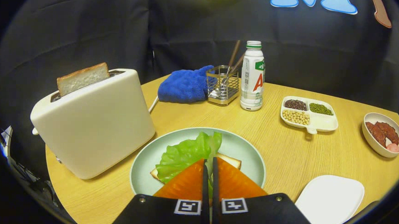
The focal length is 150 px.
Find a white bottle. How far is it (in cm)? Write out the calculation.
Position in the image: (252, 77)
Edges: (241, 75), (264, 76)
Apparent size = √((264 - 241)² + (76 - 75)²) = 23 px
Actual size ≈ 5.8 cm
Distance = focal length × actual size / apparent size = 150 × 5.8 / 23 = 37.8 cm
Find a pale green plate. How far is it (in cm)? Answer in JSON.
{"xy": [255, 154], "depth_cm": 21.9}
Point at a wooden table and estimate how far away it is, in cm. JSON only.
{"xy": [280, 145], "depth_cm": 26.8}
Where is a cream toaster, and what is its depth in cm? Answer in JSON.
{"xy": [97, 127], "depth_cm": 17.8}
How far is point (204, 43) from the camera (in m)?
0.71
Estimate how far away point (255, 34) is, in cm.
54.7
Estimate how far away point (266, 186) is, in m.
0.18
